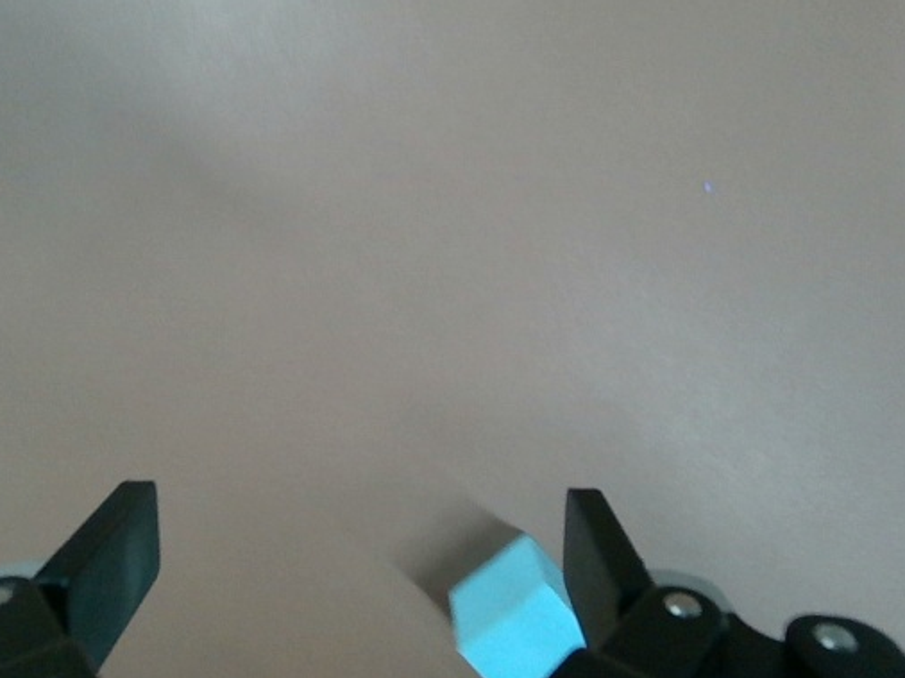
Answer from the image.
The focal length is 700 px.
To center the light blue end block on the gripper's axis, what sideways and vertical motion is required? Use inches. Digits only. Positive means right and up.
[2.6, -5.3]
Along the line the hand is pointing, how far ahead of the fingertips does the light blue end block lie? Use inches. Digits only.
6.9
